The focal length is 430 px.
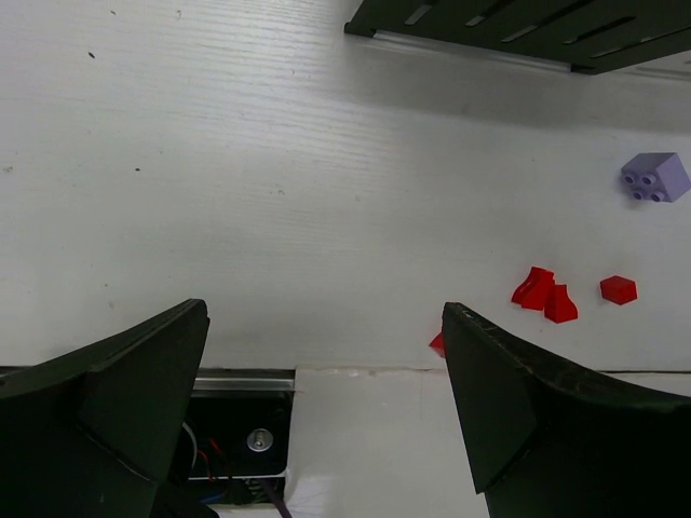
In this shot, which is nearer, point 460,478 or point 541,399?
point 541,399

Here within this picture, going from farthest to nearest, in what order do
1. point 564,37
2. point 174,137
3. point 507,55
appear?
1. point 507,55
2. point 174,137
3. point 564,37

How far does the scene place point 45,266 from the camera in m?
0.279

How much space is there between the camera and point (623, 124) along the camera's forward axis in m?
0.321

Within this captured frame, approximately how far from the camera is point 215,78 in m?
0.269

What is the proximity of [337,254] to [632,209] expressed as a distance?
0.244 meters

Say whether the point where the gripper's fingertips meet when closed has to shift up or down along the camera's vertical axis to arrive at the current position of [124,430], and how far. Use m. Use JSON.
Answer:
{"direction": "down", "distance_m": 0.021}

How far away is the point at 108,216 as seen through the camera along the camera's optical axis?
0.913 feet

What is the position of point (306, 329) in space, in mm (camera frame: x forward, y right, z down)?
(319, -23, 50)

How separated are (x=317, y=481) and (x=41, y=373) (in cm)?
31.3

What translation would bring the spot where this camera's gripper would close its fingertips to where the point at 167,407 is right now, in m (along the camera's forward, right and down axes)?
(-0.031, -0.042, 0.024)

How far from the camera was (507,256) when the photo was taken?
1.088ft

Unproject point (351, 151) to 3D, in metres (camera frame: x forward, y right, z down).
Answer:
(0.293, 0.010, -0.077)

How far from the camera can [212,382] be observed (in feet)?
1.036

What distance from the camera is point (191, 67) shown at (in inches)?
10.45

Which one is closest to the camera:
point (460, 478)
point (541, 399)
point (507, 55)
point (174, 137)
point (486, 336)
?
point (541, 399)

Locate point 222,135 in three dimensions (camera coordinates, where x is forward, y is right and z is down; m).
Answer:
(0.278, -0.075, -0.084)

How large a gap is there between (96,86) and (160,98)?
38 mm

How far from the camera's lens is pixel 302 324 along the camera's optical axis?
317 millimetres

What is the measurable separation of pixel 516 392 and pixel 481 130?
0.259 m

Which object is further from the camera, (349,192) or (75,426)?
(349,192)

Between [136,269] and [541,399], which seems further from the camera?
[136,269]

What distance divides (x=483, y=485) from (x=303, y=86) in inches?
9.86

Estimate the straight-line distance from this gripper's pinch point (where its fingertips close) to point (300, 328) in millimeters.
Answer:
173

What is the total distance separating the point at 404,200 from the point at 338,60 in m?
0.104

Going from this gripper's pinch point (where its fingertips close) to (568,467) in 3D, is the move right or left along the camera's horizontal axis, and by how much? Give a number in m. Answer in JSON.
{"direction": "right", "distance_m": 0.042}

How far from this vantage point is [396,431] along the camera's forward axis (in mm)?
349
